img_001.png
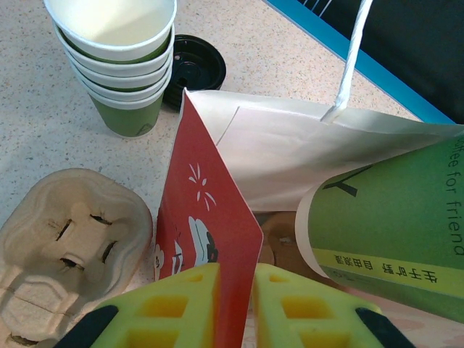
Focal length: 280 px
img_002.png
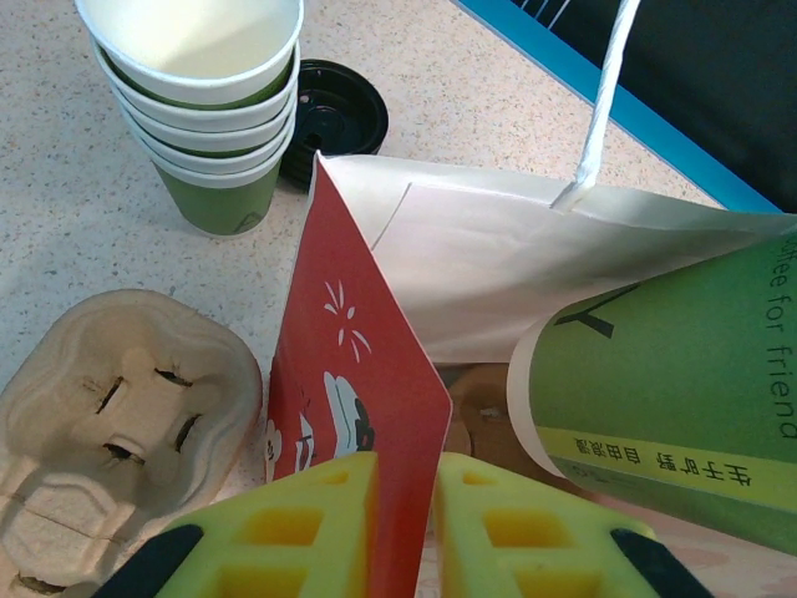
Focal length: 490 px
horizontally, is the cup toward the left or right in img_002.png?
left
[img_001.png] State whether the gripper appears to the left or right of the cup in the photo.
right
